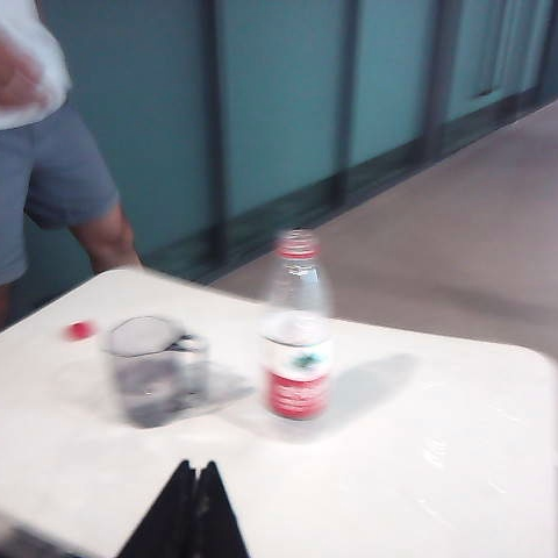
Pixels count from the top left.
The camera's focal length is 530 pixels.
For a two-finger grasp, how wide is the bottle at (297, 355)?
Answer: About 64 mm
